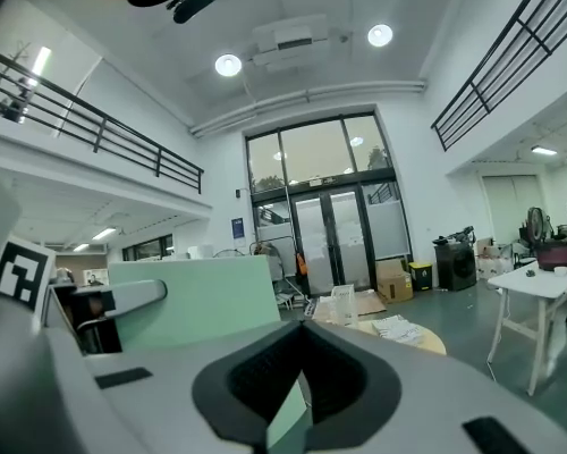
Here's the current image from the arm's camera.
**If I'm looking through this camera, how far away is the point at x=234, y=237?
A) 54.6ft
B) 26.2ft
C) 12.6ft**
C

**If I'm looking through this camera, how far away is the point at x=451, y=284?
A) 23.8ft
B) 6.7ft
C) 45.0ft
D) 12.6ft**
B

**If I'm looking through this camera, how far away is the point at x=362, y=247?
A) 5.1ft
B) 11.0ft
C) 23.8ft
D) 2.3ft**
B

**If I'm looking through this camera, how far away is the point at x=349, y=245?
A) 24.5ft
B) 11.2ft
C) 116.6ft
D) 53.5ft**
B

